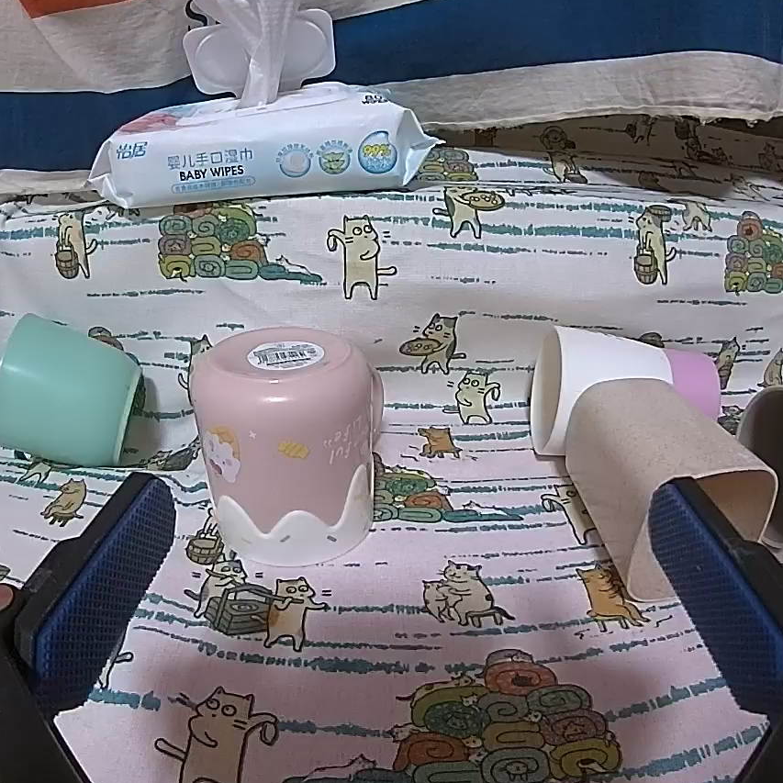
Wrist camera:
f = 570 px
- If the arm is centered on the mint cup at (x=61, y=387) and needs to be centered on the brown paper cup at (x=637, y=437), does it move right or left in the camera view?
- Right
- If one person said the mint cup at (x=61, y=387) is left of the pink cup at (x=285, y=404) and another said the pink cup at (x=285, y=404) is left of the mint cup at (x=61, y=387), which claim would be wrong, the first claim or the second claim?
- The second claim
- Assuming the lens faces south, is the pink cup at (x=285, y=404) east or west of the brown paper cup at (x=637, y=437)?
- East
